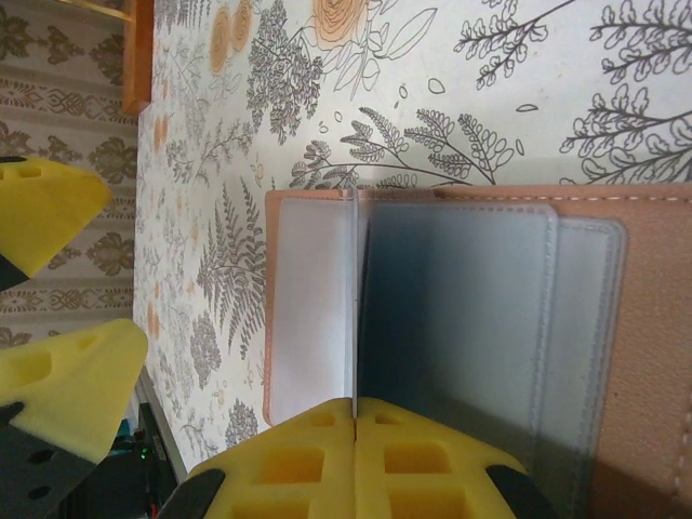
which of the surface at (562, 204) and the surface at (251, 395) does the camera see from farther away

the surface at (251, 395)

From the camera, how far is the card holder at pixel (649, 270)?

6 centimeters

What's the range from the camera to the surface at (43, 168)?

19 centimeters

In the actual world, the card holder at pixel (649, 270) is how far from the surface at (596, 96)?

3 centimeters

